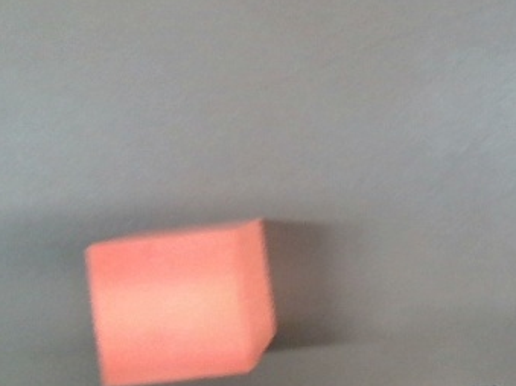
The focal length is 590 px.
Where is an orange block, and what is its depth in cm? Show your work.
Pixel: (180, 298)
Opposite edges: (173, 232), (190, 377)
Size in the image = √((190 - 173)² + (377 - 232)²) = 146 px
Actual size ≈ 5.9 cm
Distance from the camera = focal length × actual size / size in the image = 590 × 5.9 / 146 = 23.8 cm
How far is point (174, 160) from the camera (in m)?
0.295
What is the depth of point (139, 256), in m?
0.237
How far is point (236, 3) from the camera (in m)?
0.291
